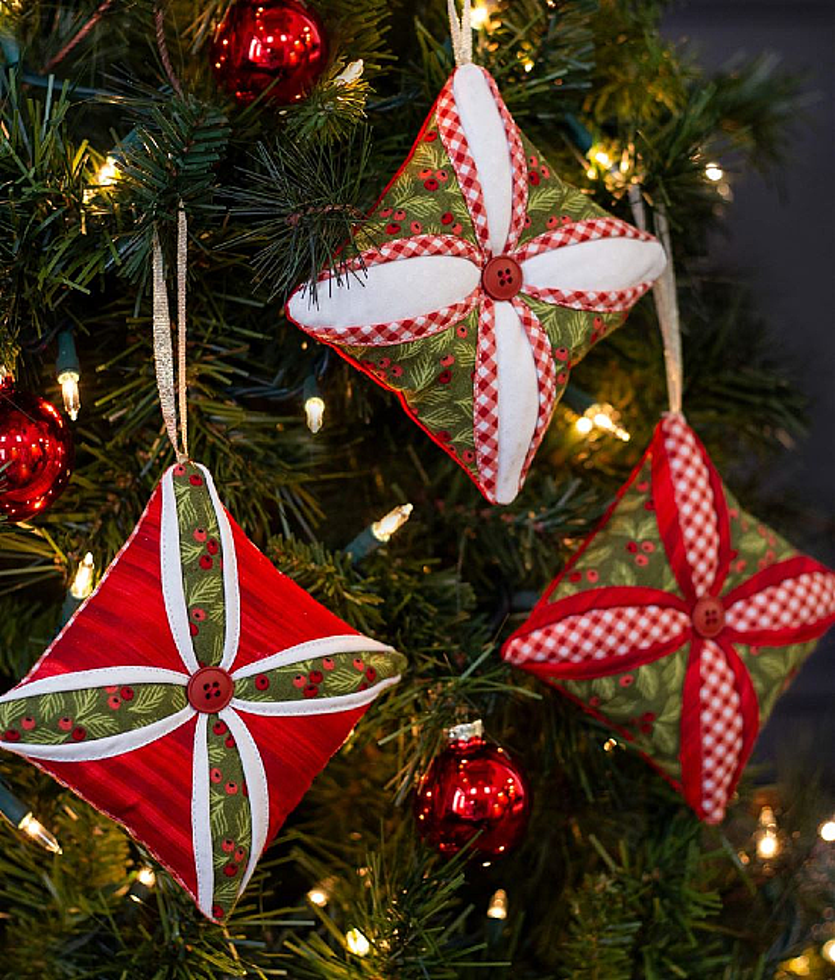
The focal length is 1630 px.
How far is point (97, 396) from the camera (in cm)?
53.3
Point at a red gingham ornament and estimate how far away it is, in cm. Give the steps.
Position in the image: (478, 282)
Endpoints: (485, 73), (485, 495)
Span in pixels = 495 − 73 = 422 px
True span ≈ 13.0 cm
Depth = focal length × true span ÷ span in pixels = 1630 × 13.0 ÷ 422 = 50.2 cm
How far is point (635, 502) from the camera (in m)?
0.547
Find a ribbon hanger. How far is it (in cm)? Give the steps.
Position in the image: (164, 342)
Endpoints: (179, 202), (179, 460)
Span in pixels = 460 − 202 = 258 px
True span ≈ 7.6 cm
Depth = focal length × true span ÷ span in pixels = 1630 × 7.6 ÷ 258 = 48.0 cm
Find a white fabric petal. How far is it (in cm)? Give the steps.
Position in the image: (202, 818)
Endpoints: (199, 715), (205, 915)
Span in pixels = √((205 − 199)² + (915 − 715)²) = 200 px
True span ≈ 5.9 cm
Depth = focal length × true span ÷ span in pixels = 1630 × 5.9 ÷ 200 = 48.1 cm
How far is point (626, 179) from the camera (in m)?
0.550
